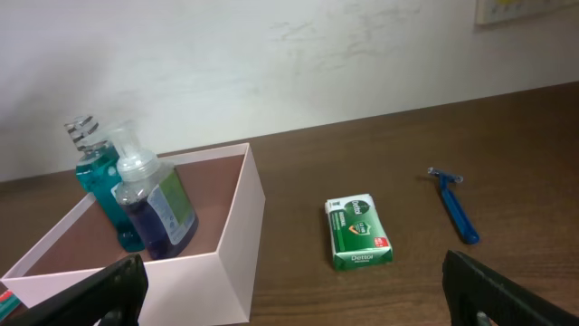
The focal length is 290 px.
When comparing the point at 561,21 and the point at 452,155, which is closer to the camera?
the point at 452,155

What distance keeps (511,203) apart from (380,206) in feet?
0.472

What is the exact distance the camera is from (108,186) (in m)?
0.331

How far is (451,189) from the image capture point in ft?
1.215

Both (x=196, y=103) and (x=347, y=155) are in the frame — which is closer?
(x=347, y=155)

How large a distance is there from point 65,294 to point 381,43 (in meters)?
0.591

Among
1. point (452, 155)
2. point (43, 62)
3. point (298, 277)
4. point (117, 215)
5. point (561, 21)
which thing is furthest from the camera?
point (43, 62)

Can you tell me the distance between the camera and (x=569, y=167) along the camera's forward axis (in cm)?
36.6

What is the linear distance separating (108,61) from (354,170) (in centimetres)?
51.7

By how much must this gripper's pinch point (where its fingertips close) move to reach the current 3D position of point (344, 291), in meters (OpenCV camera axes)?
(0.054, 0.087, 0.180)

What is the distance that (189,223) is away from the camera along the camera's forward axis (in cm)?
37.8

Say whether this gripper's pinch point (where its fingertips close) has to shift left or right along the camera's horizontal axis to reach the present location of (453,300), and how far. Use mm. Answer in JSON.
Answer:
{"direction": "right", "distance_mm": 48}

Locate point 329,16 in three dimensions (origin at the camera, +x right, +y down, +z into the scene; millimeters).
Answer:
(78, -263, 529)

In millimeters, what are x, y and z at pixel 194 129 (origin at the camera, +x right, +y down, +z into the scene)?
(-203, -72, 642)

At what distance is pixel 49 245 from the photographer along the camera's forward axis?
288 millimetres

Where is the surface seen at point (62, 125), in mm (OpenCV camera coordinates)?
(-494, -80, 641)

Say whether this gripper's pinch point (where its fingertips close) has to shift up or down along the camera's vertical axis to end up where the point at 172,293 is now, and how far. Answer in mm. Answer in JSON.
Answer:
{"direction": "down", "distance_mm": 73}

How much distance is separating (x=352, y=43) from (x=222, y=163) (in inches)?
13.58

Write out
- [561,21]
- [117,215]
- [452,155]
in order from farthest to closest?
[561,21] > [452,155] > [117,215]

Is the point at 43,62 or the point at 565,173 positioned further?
the point at 43,62

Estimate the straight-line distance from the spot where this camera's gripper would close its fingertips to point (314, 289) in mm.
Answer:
210

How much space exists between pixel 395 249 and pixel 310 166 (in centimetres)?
21.3

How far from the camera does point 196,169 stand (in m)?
0.402

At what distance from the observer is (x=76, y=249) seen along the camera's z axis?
1.030ft

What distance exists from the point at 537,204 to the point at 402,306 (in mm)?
208

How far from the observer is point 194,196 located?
0.429 metres

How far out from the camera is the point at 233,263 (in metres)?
0.251
